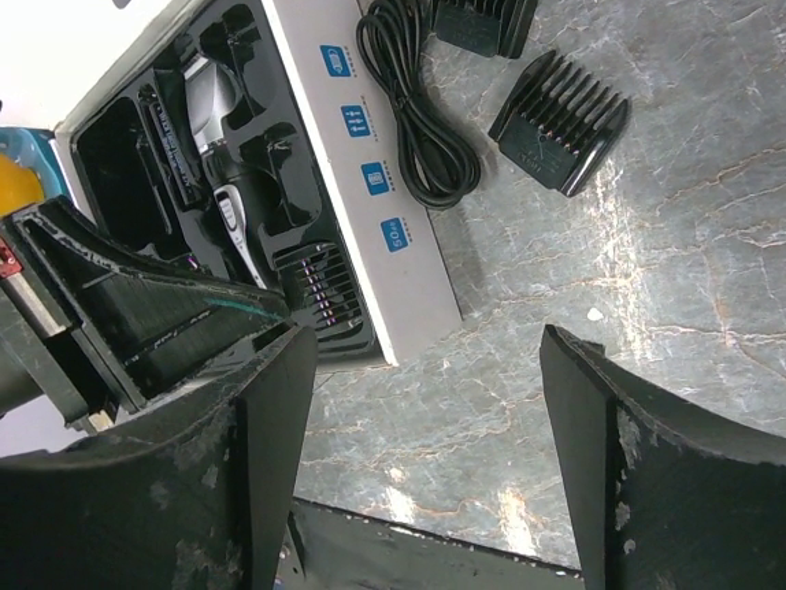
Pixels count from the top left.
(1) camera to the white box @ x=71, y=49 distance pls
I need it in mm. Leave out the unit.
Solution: 341
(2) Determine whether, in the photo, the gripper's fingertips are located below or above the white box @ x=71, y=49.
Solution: below
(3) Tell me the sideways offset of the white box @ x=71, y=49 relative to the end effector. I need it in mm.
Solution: left: 230
